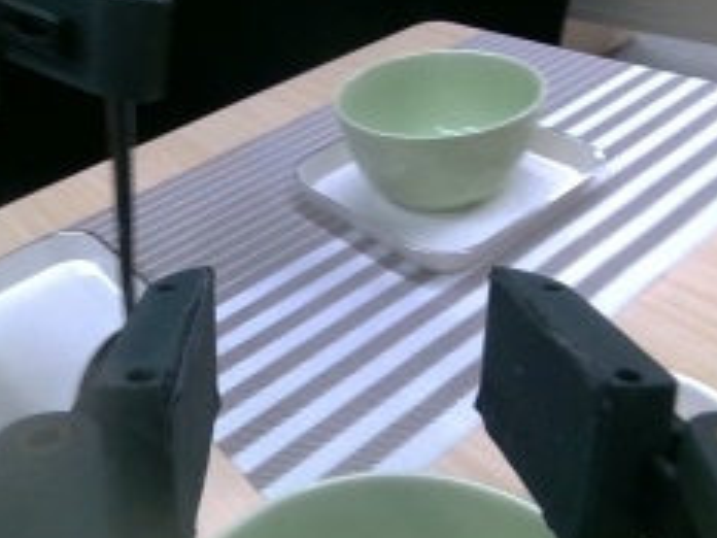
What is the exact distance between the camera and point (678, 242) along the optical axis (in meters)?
0.378

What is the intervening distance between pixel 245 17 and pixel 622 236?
790 millimetres

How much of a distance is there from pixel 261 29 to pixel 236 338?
805mm

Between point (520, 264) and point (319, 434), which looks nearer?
point (319, 434)

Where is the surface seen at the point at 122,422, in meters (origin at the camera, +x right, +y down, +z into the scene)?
(-0.024, 0.016, 0.067)

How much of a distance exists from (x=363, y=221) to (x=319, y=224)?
4.2 cm

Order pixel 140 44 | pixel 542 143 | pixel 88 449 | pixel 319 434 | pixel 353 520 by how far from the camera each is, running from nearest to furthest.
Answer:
pixel 88 449 < pixel 140 44 < pixel 353 520 < pixel 319 434 < pixel 542 143

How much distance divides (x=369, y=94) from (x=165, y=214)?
15.8 centimetres

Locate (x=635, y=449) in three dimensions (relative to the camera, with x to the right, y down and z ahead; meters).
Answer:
(0.029, 0.019, 0.074)

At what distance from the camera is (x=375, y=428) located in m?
0.294

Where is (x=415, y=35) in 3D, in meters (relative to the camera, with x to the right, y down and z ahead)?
(0.053, -0.226, 0.661)

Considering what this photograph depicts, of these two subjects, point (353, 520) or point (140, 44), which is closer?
point (140, 44)

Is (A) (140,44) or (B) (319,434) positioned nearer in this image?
(A) (140,44)

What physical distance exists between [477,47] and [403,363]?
0.392 meters

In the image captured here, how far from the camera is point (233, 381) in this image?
321 millimetres

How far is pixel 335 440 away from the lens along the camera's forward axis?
29.0 centimetres

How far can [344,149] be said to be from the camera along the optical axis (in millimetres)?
468

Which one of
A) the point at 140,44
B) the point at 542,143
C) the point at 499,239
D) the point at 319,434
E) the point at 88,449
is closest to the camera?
the point at 88,449

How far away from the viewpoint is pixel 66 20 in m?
0.142

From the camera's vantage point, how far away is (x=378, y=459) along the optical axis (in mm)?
281

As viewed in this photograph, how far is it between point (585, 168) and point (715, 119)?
0.118m

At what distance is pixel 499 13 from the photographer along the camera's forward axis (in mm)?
1326

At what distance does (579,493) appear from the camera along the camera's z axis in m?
0.077
